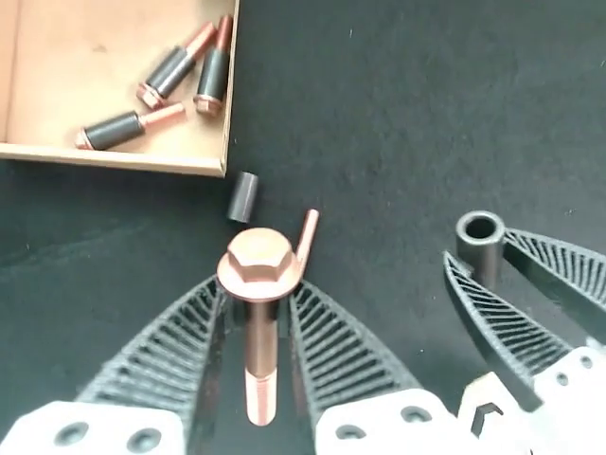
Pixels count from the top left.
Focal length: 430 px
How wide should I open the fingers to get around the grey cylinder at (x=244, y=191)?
It's about 17 mm across.
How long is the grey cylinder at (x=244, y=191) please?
I'd say 35 mm.
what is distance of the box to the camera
295 mm or so.
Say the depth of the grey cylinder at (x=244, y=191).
It's roughly 305 mm from the lens.
